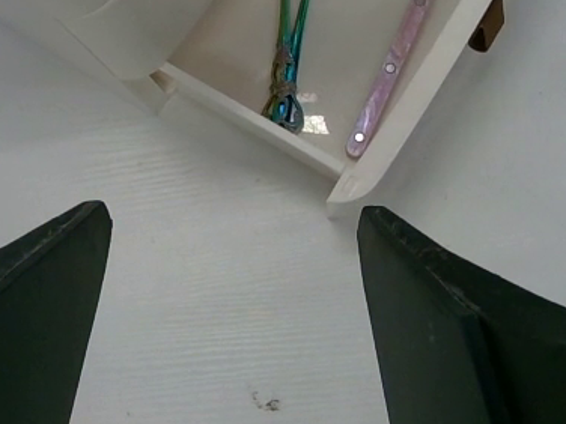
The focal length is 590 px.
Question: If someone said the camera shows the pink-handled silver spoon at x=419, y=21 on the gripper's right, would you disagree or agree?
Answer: agree

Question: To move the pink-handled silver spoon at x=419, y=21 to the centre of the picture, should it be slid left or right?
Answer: left

